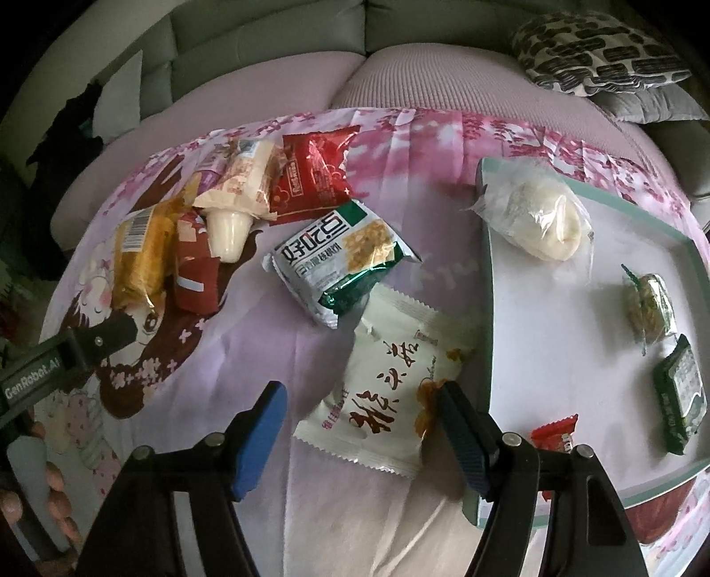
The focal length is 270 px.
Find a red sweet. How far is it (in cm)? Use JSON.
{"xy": [554, 433], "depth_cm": 10.2}
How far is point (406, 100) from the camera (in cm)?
28.6
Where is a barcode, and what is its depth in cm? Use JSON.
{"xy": [137, 231], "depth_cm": 16.1}
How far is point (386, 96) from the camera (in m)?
0.30
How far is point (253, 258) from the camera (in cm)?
18.8
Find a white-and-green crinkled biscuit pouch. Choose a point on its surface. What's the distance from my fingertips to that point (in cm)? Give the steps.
Where the fingertips would meet: pixel (362, 388), depth ≈ 12.9 cm
White-and-green crinkled biscuit pouch: pixel (341, 262), depth ≈ 14.5 cm
Ahead = object depth - fingertip depth = 14.5 - 12.9 = 1.6 cm
Right of the fingertips ≈ -1.1 cm
Down from the fingertips ≈ -6.4 cm
Total distance = sqrt(ahead^2 + right^2 + down^2) = sqrt(1.6^2 + (-1.1)^2 + (-6.4)^2) = 6.7 cm
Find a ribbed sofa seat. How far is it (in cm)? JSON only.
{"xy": [284, 89], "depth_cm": 38.2}
